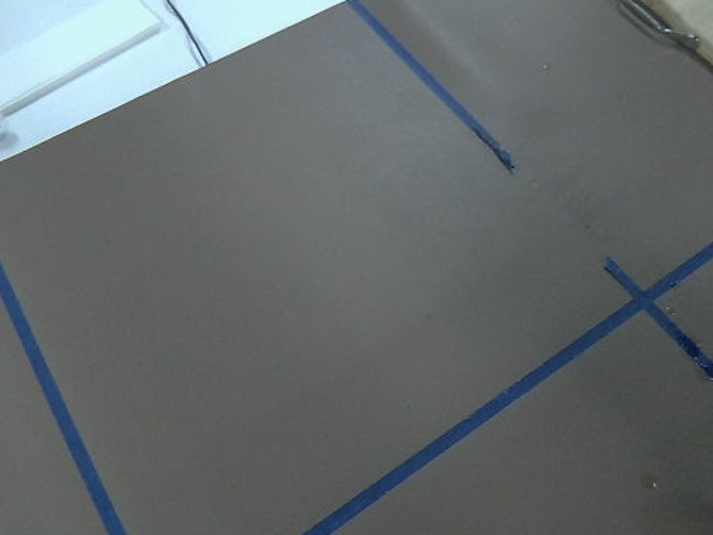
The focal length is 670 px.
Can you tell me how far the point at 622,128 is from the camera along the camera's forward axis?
60.1cm

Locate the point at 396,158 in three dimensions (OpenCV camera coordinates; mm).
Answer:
(34, -94, 579)

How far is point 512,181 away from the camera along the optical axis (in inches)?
22.46

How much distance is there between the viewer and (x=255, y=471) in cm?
45.3

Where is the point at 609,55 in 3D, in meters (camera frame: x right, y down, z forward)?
(0.239, -0.200, 0.641)

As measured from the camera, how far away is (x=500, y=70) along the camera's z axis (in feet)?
2.06

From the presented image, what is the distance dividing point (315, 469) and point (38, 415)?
19.8 centimetres

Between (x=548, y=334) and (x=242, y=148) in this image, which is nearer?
(x=548, y=334)

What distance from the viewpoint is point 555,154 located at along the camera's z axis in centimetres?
58.5

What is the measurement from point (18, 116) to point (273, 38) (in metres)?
0.31

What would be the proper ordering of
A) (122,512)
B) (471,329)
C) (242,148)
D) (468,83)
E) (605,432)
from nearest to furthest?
(122,512), (605,432), (471,329), (242,148), (468,83)

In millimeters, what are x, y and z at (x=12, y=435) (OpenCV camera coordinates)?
(-238, 116, 460)

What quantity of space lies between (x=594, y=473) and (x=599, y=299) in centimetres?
13.2

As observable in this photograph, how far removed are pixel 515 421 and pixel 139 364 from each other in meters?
0.27

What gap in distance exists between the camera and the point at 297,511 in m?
0.44

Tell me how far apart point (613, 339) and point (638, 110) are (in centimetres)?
22.9

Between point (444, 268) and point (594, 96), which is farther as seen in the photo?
point (594, 96)

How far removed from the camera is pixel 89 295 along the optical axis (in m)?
0.51

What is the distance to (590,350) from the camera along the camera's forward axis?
0.50 meters

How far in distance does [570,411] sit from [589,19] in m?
0.40

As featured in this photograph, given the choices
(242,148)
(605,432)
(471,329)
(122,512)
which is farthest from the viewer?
(242,148)

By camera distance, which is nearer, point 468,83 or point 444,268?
point 444,268

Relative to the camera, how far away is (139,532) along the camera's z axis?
1.420 feet
